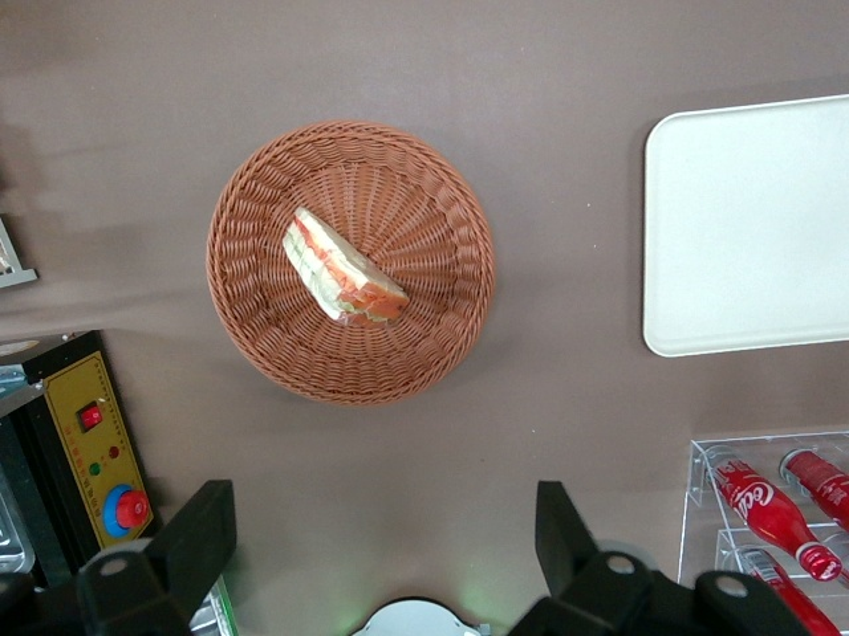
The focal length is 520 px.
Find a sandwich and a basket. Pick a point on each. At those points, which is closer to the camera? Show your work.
Sandwich: pixel (342, 269), depth ≈ 46.6 cm
Basket: pixel (254, 305), depth ≈ 56.3 cm
Compare the depths: 46.6 < 56.3
Answer: sandwich
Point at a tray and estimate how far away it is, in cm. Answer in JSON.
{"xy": [750, 225], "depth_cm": 55.6}
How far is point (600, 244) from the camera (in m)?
0.567
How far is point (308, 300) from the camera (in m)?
0.572
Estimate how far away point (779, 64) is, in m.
0.514
